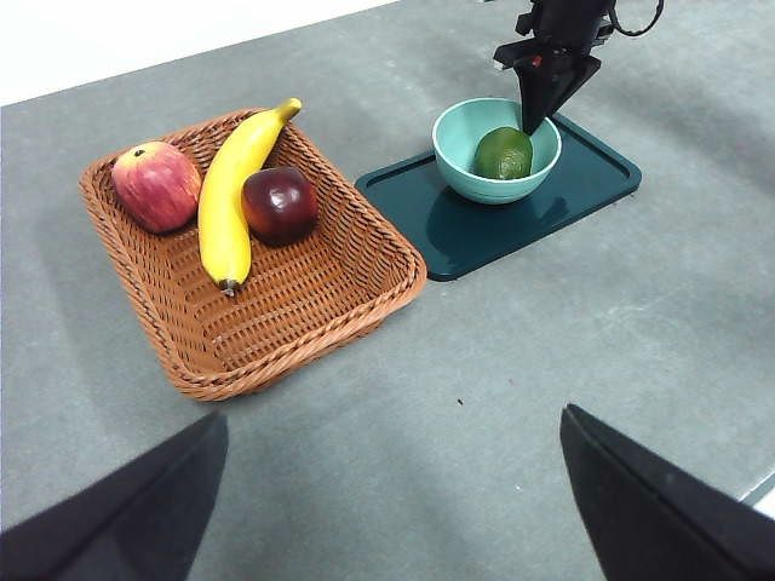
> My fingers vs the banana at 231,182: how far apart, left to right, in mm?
147 left
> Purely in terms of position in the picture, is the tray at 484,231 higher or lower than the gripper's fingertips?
higher
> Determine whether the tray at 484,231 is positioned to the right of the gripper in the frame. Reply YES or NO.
YES
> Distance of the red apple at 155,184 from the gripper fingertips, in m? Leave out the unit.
0.414
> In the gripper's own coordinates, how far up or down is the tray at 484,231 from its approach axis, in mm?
59 down
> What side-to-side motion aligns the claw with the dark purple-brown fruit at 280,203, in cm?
9.8 left
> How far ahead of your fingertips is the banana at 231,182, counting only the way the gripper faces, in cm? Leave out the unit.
38.7
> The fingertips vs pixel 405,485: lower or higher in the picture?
higher
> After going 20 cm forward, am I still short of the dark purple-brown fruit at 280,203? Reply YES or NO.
YES
